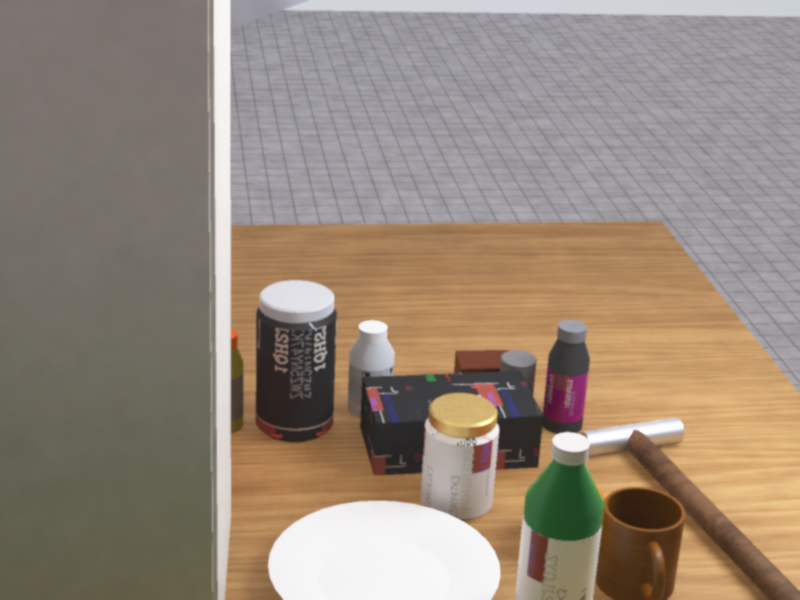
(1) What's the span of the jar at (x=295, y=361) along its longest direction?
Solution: It measures roughly 0.17 m.
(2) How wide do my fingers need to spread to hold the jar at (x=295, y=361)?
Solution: 0.08 m, roughly.
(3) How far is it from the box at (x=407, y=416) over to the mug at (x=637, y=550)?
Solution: I'd say 0.29 m.
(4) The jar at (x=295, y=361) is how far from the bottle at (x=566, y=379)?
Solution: Just about 0.29 m.
